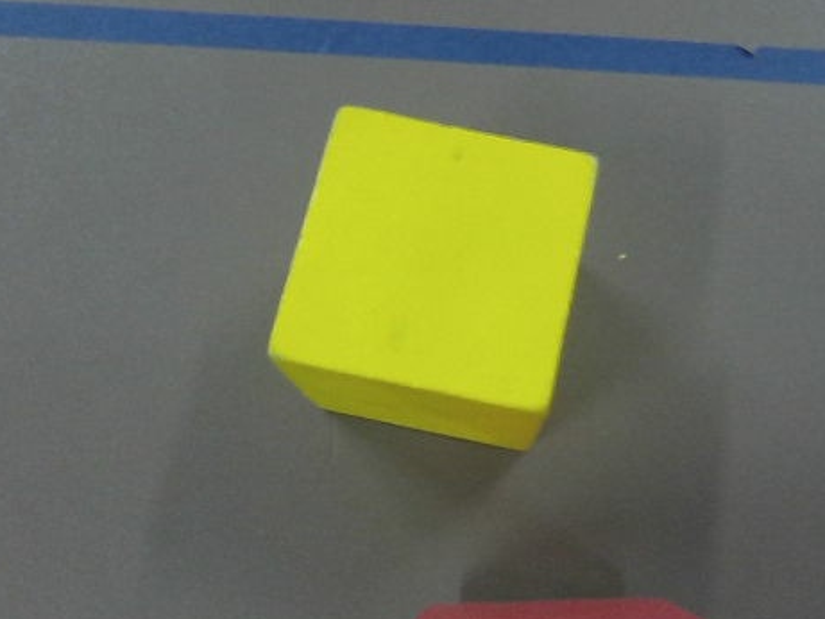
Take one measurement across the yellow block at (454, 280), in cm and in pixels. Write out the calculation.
Physical size ≈ 5.2 cm
Opposite edges: (296, 249), (569, 304)
Size in pixels = √((569 - 296)² + (304 - 249)²) = 278 px
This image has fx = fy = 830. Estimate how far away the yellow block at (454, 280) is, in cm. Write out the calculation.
Distance from the camera = focal length · physical size / size in pixels = 830 · 5.2 / 278 = 15.5 cm
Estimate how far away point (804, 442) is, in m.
0.206
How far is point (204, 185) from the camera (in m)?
0.218
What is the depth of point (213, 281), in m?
0.212
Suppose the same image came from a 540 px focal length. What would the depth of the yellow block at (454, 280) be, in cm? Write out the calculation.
Distance from the camera = focal length · physical size / size in pixels = 540 · 5.2 / 278 = 10.1 cm
